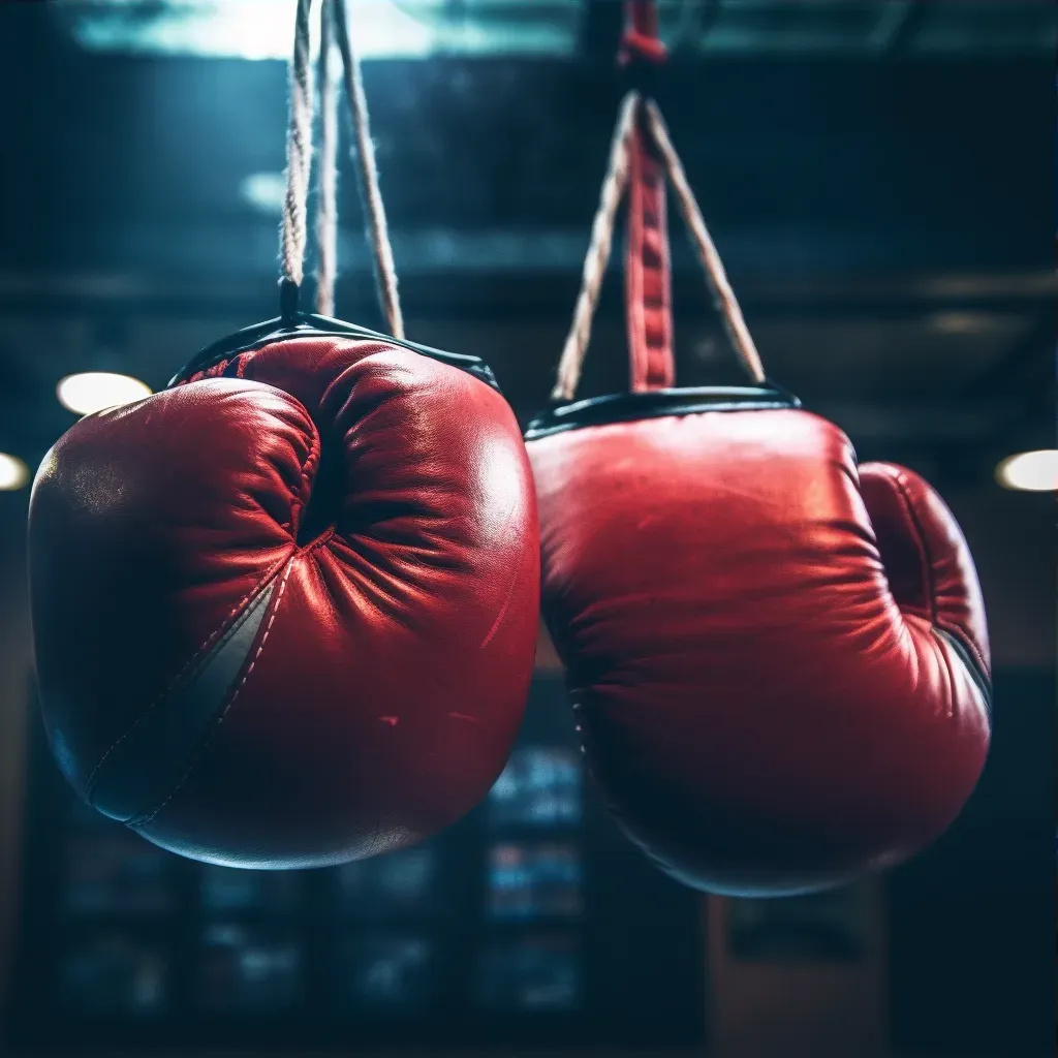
Question: Would you mind estimating how wide the white braided rope at pixel column 598, row 251 is, in centimetres? A rough figure will do.
Answer: Around 1 centimetre.

Question: Width across the boxing glove at pixel column 288, row 597, please. Use centimetres. A rough figure will do.
Answer: Around 19 centimetres.

Question: What is the distance between the camera and the pair of boxing gloves, in centimetres? A rough figure will do.
Answer: Around 48 centimetres.

Question: How long is the pair of boxing gloves, in centimetres? A rough figure will do.
Answer: Around 36 centimetres.

Question: Next, the distance between the black glove cuff trim at pixel column 317, row 328 and the pair of boxing gloves at pixel column 423, row 578. Use centimetres. A rough figure will do.
Answer: Around 11 centimetres.

Question: Let me know the length of the black glove cuff trim at pixel column 317, row 328. Use centimetres. A rough figure will do.
Answer: Around 12 centimetres.

